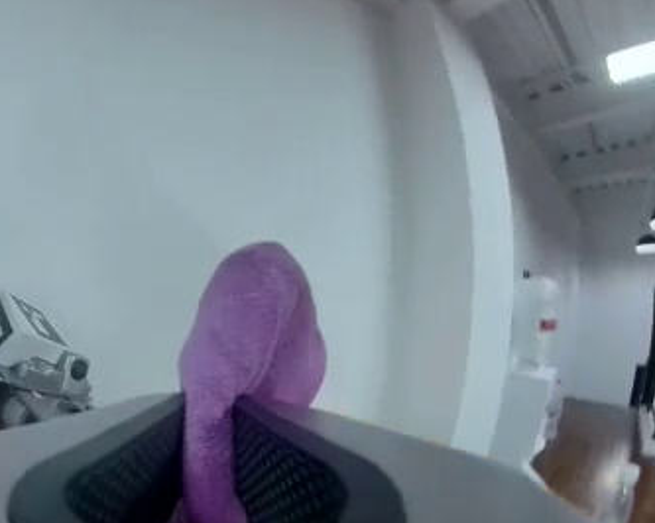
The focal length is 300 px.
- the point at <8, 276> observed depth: 14.9 in
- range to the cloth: 3.8 in
